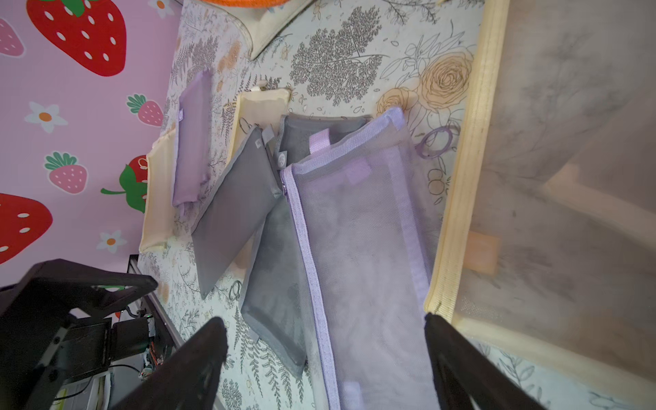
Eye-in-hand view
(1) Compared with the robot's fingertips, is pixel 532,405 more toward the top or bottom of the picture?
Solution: Bottom
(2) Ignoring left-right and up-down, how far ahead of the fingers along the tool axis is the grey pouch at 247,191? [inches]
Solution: About 8.1 in
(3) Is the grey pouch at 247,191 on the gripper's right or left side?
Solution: Left
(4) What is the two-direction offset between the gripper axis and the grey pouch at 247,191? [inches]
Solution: 4.0 in to the left, 1.3 in down
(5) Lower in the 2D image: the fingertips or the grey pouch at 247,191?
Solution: The fingertips
